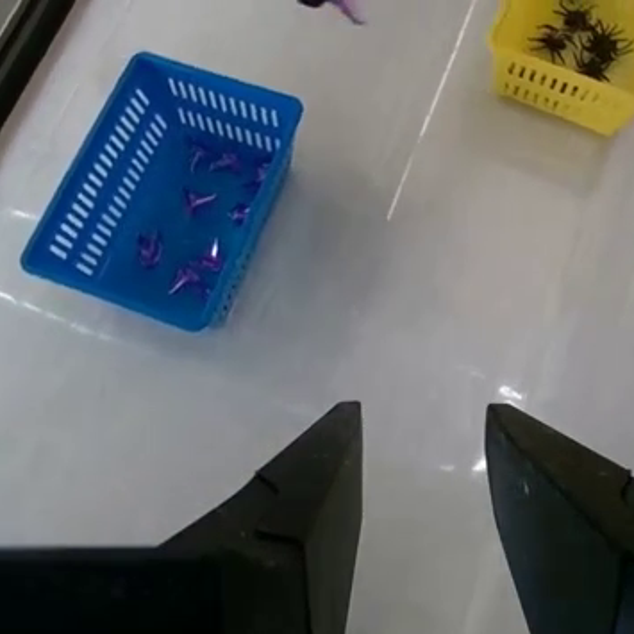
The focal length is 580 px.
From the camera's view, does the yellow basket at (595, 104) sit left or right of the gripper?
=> Right
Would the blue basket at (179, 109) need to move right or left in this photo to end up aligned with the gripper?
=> Right
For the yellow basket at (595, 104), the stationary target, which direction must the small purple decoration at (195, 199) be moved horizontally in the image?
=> Right
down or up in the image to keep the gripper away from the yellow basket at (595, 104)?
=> Down
